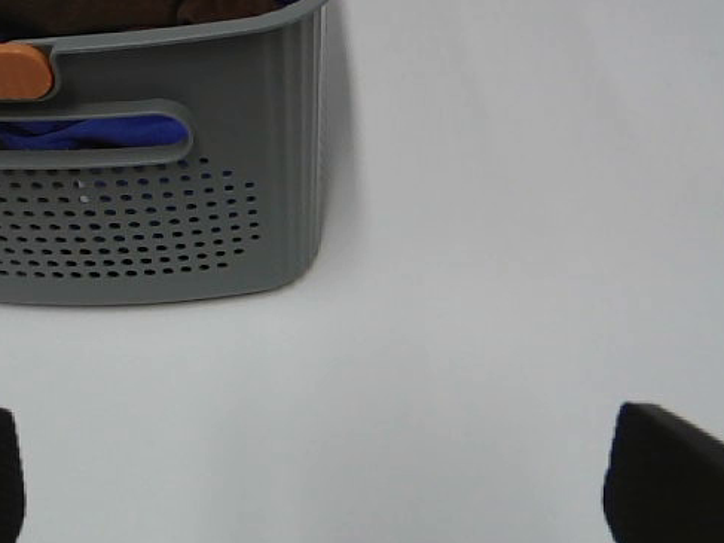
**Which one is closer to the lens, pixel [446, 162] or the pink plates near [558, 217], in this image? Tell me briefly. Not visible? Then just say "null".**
null

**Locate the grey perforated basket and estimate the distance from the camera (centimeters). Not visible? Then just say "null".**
[127, 223], 38 centimeters

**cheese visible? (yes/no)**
No

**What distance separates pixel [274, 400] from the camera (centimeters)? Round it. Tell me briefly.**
Looking through the camera, pixel [274, 400] is about 41 centimeters away.

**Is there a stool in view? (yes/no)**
No

